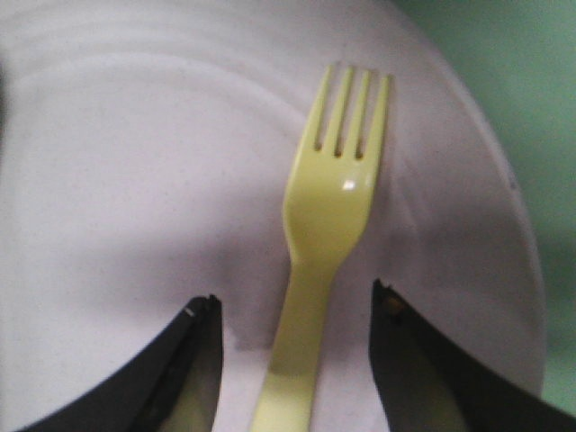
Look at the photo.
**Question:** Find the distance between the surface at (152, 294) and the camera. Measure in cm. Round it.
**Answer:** 14

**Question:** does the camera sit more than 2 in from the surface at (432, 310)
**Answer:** Yes

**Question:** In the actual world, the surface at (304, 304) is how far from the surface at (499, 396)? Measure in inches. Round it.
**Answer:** 3

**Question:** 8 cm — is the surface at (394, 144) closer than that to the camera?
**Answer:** No

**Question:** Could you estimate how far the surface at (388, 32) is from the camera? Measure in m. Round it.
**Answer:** 0.12

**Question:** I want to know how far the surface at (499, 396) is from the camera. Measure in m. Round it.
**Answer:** 0.07

